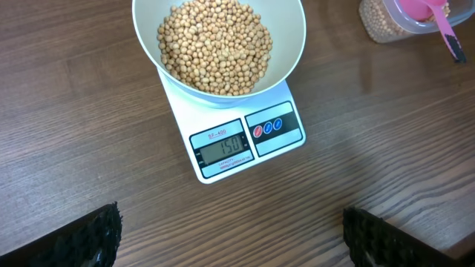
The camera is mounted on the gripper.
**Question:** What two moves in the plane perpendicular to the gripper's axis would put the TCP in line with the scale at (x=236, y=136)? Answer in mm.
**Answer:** The sideways and vertical offset from the gripper's axis to the scale at (x=236, y=136) is 2 mm left and 63 mm down.

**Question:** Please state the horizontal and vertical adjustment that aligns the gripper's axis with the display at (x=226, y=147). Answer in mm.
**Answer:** It's 14 mm left and 73 mm down in the gripper's frame.

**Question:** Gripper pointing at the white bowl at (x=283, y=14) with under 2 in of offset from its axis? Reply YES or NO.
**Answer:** NO.

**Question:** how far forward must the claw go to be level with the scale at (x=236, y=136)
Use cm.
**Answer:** Still 19.6 cm.

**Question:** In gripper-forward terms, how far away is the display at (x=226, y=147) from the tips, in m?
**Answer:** 0.187 m more.

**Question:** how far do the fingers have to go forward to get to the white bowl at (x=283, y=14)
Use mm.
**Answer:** 234 mm from the fingertips.

